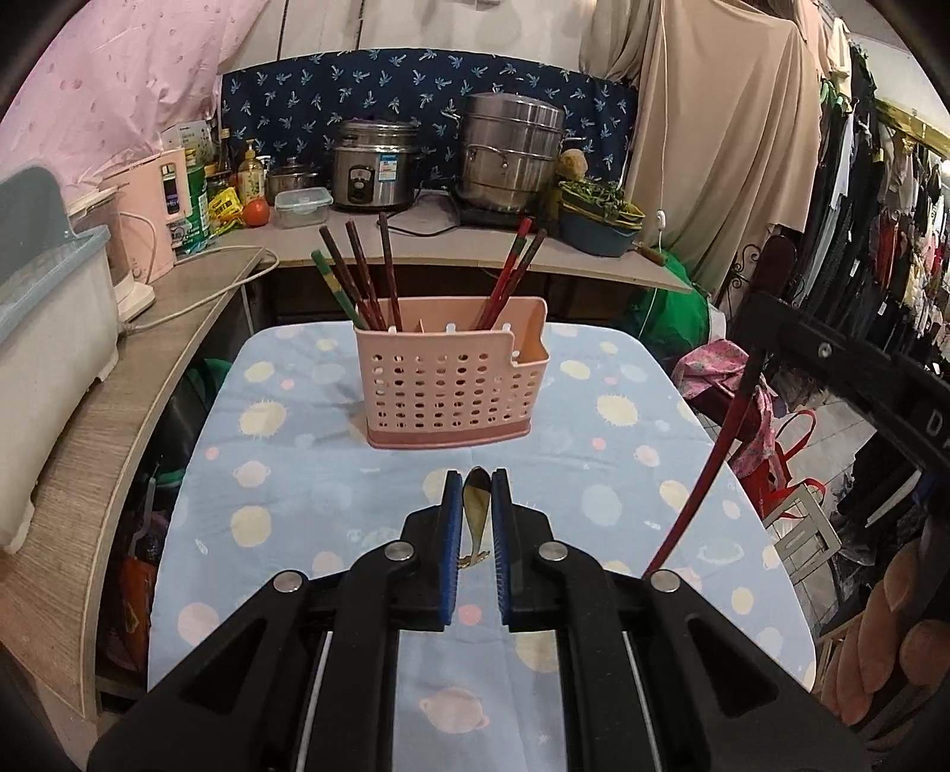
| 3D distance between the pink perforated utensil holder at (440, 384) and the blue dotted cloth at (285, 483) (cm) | 19.1 |
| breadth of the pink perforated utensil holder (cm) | 17.9 |
